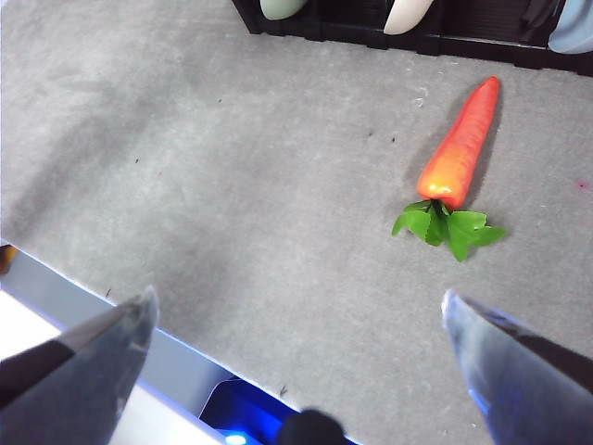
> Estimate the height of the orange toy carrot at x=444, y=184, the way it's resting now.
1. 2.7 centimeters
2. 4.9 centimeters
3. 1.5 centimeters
2. 4.9 centimeters
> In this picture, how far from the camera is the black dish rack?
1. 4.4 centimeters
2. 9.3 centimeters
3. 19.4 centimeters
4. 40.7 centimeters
4. 40.7 centimeters
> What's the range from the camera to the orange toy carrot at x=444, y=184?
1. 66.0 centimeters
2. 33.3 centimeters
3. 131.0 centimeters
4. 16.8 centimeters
2. 33.3 centimeters
